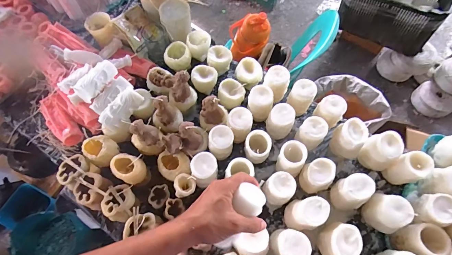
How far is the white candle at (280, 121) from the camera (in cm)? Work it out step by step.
Edge pixels: (280, 102), (280, 139)
Physical size ≈ 9.3 cm
Apparent size = 139 - 102 = 37 px
Focal length ≈ 270 px
Distance = focal length · physical size / apparent size = 270 · 9.3 / 37 = 67.9 cm
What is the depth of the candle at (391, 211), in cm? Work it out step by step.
Edge pixels: (361, 213), (414, 213)
Physical size ≈ 11.7 cm
Apparent size = 414 - 361 = 53 px
Distance = focal length · physical size / apparent size = 270 · 11.7 / 53 = 59.6 cm
